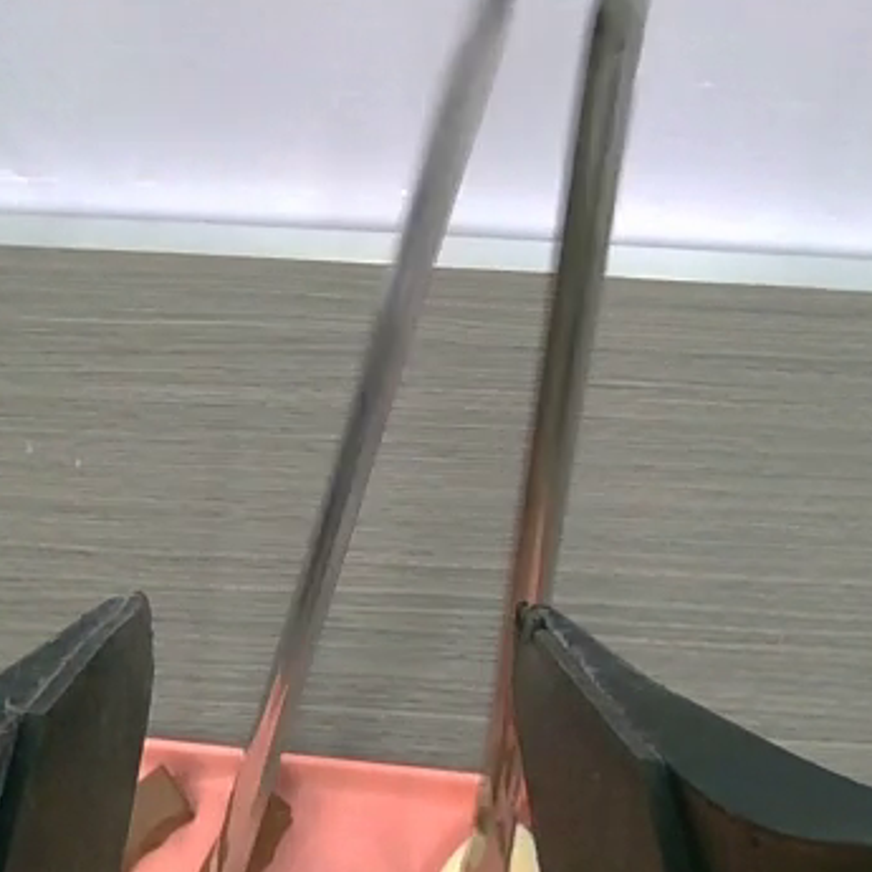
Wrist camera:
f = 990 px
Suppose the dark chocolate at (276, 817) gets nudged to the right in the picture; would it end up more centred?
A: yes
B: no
A
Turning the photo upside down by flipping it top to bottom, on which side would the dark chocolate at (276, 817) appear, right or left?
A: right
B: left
B
